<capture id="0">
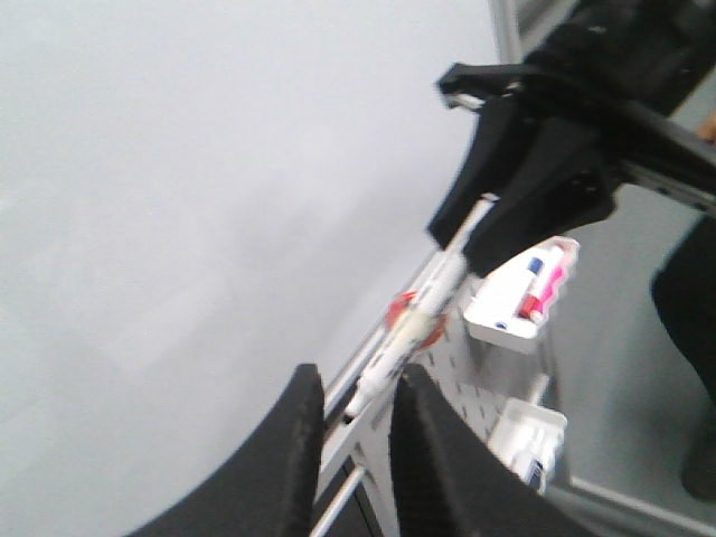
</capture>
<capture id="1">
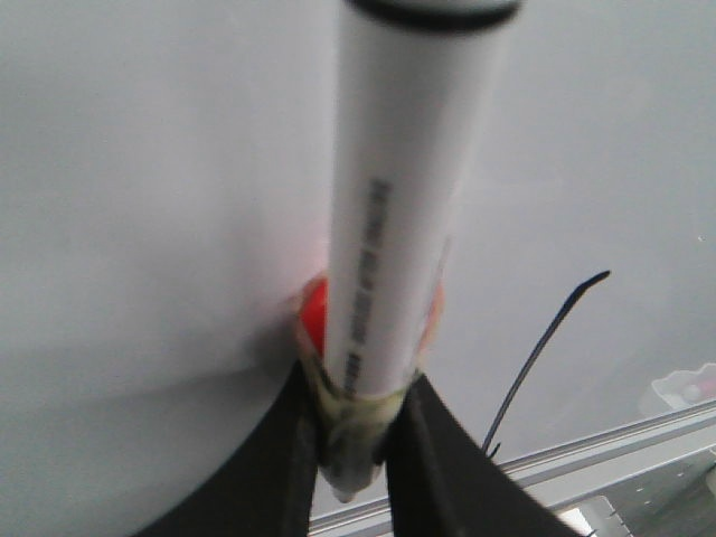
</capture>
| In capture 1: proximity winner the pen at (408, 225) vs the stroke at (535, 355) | The pen |
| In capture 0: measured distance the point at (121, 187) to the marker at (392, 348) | 16 centimeters |
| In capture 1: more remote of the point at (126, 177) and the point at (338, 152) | The point at (126, 177) |
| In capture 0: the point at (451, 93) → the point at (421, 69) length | 23 centimeters |
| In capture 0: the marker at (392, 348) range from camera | 25 centimeters |
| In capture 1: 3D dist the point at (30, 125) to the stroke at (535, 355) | 14 centimeters |
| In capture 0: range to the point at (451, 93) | 30 centimeters |
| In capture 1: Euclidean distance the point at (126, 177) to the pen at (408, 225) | 4 centimeters |
